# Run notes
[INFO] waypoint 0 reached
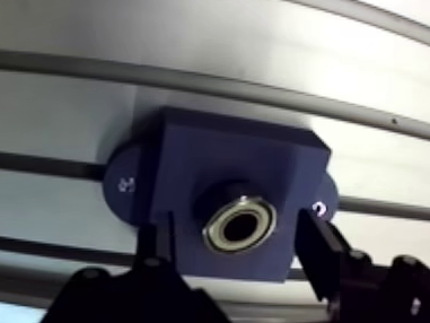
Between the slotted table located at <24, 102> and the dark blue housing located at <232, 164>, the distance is 0.098 m.
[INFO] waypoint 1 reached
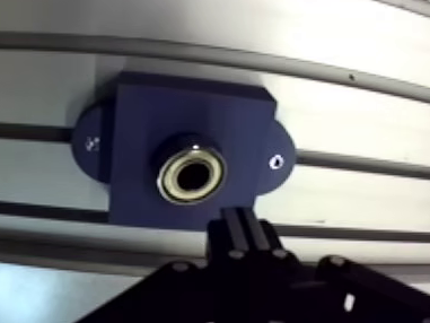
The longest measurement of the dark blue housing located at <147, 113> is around 0.119 m.
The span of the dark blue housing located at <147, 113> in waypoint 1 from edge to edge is 0.078 m.
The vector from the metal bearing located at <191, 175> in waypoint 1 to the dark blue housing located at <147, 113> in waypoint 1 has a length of 0.036 m.
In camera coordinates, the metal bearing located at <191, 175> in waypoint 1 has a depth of 0.207 m.
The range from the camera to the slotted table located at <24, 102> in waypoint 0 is 0.189 m.
